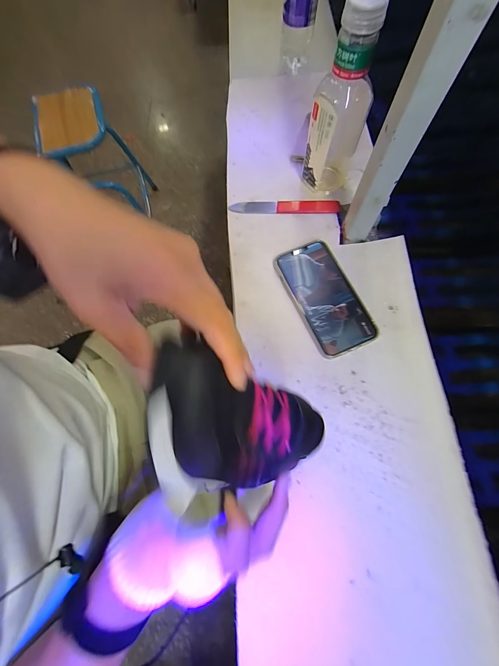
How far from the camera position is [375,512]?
0.993 ft

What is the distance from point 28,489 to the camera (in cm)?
24.0

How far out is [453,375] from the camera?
1.365ft

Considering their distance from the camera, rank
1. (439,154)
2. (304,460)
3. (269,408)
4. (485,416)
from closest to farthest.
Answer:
(269,408)
(304,460)
(485,416)
(439,154)

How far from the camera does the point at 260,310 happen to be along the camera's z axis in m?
0.380

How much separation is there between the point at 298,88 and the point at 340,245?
369mm

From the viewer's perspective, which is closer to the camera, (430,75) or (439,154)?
(430,75)

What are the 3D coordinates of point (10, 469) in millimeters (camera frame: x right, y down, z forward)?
(-193, 110, 225)

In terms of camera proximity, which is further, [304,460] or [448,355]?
[448,355]

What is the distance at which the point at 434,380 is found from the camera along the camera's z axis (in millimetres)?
346

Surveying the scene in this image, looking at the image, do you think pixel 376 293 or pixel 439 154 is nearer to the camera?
pixel 376 293

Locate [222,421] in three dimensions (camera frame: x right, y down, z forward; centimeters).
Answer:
(-1.7, 5.7, 18.1)

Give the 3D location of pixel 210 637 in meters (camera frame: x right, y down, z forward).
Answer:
(-0.114, 0.883, 0.814)

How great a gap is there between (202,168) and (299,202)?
1.168 m

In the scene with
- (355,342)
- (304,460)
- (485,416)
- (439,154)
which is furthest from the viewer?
(439,154)

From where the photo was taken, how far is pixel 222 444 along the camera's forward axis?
0.187 meters

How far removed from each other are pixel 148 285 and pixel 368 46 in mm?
346

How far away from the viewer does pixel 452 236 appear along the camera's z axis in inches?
19.91

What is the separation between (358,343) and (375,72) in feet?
2.352

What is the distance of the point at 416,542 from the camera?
0.966 feet

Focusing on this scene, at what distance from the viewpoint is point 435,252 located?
491 millimetres

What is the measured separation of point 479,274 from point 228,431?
522mm

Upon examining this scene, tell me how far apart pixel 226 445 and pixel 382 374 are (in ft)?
0.800
